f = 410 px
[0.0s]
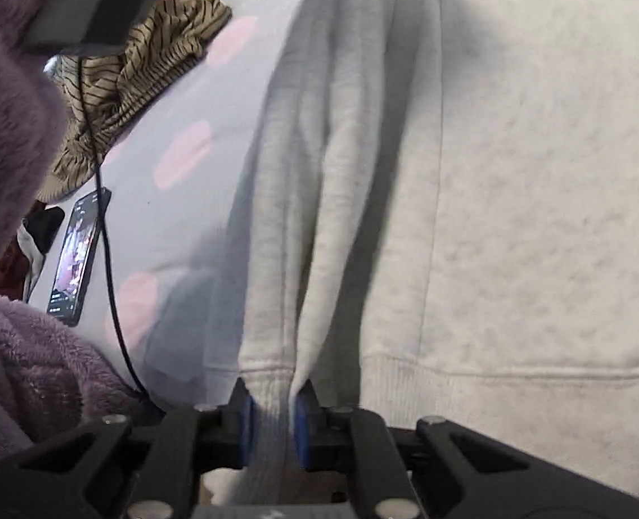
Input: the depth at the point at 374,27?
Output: 0.199 metres.
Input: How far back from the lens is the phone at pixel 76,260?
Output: 0.413 metres.
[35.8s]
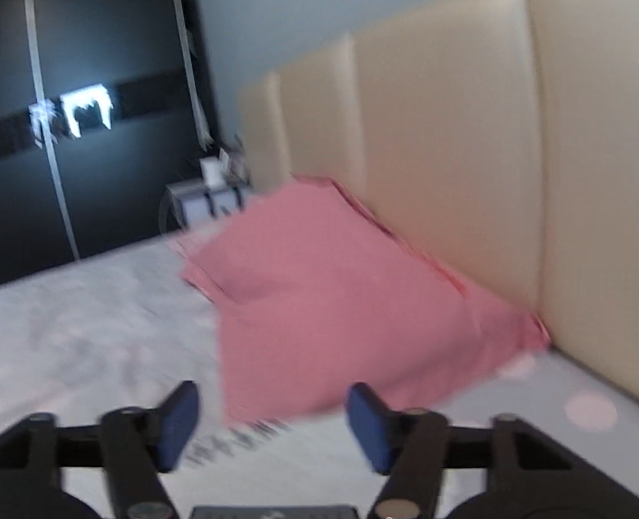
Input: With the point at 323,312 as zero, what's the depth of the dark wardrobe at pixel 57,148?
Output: 1.490 metres.
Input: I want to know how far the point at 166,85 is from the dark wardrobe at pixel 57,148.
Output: 0.756 metres.
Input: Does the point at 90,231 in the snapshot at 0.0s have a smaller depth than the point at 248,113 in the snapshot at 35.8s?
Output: Yep.
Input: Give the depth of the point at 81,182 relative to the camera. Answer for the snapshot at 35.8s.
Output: 2.197 metres.
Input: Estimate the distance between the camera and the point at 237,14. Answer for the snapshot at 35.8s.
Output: 1.658 metres.
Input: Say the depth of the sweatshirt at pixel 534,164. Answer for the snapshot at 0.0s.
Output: 0.163 metres.
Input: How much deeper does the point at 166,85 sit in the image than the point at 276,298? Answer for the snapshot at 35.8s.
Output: 1.612 metres.
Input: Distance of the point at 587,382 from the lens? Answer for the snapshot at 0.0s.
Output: 0.122 metres.
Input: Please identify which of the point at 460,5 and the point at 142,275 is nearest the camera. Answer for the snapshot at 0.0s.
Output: The point at 460,5.
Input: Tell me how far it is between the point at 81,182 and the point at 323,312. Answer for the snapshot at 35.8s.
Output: 2.196 metres.
